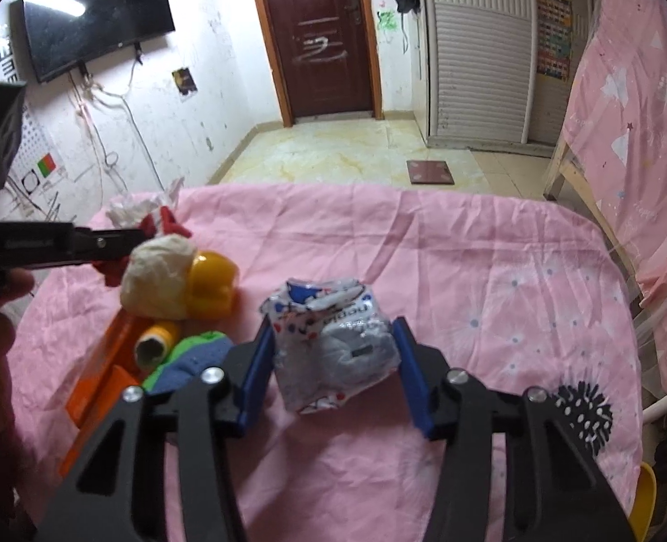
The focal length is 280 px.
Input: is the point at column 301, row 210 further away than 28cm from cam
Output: no
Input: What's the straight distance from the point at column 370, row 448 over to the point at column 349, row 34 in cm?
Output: 250.2cm
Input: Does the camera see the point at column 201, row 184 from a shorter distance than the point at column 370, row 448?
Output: no
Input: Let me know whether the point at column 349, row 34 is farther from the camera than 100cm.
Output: yes
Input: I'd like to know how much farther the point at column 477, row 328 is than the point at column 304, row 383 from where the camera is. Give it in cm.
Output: 2.5cm
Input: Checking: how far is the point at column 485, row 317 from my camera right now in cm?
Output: 13.0cm
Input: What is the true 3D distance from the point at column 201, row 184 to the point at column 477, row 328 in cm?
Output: 185.8cm
